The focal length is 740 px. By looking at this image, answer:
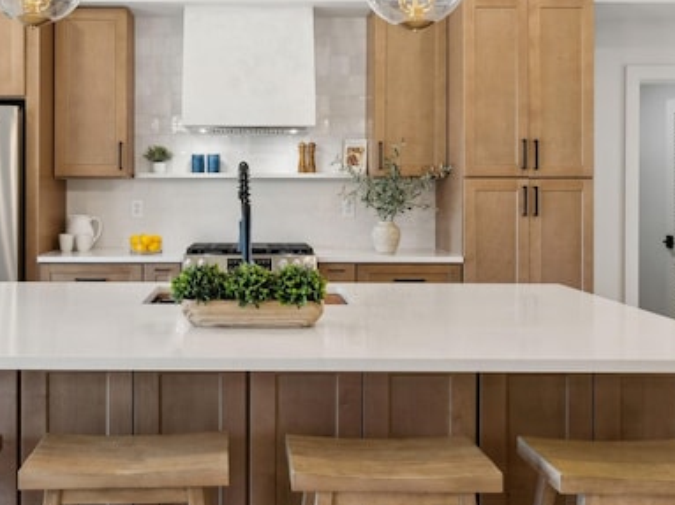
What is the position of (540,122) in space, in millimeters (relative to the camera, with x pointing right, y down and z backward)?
(1111, -727, -4204)

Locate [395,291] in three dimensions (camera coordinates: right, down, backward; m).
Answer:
(0.20, 0.14, -2.69)

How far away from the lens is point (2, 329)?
184 centimetres

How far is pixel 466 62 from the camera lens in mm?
4127

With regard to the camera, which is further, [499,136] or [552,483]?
[499,136]

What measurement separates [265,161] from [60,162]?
1.27 meters

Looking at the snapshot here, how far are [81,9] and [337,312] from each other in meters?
2.89

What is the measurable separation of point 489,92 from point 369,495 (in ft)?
9.98

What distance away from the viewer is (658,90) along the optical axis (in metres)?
6.25

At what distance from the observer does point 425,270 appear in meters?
4.18

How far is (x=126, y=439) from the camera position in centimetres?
169

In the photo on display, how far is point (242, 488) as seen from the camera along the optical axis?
192cm

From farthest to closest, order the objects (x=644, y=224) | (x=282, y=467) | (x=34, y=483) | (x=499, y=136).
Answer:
1. (x=644, y=224)
2. (x=499, y=136)
3. (x=282, y=467)
4. (x=34, y=483)

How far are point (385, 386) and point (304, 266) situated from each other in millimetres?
378

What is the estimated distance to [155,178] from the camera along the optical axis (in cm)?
449

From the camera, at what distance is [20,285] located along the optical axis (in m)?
2.68

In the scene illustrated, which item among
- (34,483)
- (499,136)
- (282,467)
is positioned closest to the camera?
(34,483)

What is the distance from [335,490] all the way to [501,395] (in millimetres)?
637

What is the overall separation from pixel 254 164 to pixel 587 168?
1942mm

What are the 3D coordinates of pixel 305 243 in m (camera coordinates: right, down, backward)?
(-0.21, -0.06, -4.70)

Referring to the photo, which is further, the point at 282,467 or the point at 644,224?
the point at 644,224

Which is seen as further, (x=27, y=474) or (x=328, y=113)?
(x=328, y=113)

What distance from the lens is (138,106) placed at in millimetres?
4473
